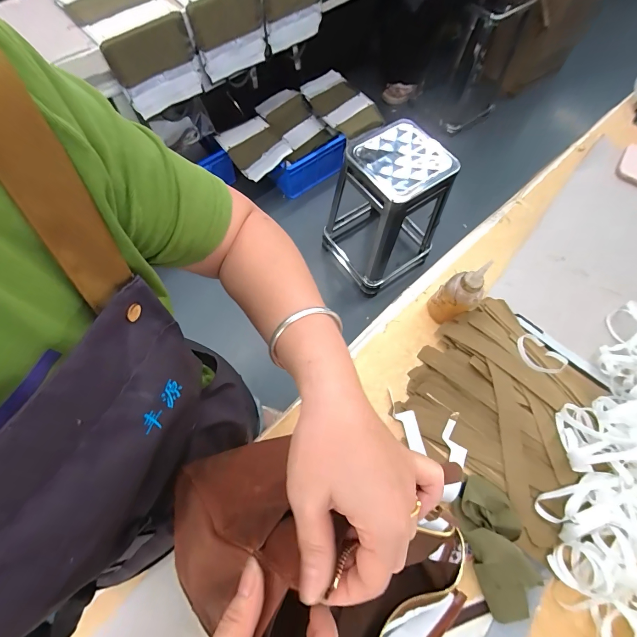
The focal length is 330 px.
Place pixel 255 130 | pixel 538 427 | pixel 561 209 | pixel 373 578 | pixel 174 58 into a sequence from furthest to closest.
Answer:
1. pixel 255 130
2. pixel 174 58
3. pixel 561 209
4. pixel 538 427
5. pixel 373 578

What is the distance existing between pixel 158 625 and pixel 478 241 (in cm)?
79.6

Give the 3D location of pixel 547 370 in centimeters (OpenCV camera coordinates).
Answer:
(34.7, 7.9, 49.7)

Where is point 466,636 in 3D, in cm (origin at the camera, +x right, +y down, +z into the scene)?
(19.2, 41.3, 42.5)

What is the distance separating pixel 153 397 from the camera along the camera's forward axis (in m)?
0.224

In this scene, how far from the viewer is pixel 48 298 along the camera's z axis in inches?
6.58

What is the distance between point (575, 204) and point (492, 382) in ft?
1.414

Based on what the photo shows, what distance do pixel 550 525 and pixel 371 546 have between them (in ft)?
1.443

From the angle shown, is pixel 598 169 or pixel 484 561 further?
pixel 598 169

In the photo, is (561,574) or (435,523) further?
(561,574)

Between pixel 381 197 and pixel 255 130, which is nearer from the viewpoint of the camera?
pixel 381 197

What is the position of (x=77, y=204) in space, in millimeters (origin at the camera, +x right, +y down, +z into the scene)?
(-123, -58, 166)

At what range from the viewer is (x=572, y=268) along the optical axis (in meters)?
0.634

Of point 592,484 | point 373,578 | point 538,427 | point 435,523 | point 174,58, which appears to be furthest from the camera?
point 174,58

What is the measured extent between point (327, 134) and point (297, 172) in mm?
248

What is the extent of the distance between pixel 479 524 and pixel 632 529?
17.1 cm

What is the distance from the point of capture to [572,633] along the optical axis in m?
0.424

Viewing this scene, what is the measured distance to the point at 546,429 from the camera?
0.469 metres

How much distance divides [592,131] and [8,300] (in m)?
1.026

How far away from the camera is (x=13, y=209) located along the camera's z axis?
15.1cm

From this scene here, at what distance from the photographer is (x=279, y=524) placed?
247 mm

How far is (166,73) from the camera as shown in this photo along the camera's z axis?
1.030 metres

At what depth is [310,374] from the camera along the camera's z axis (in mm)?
203
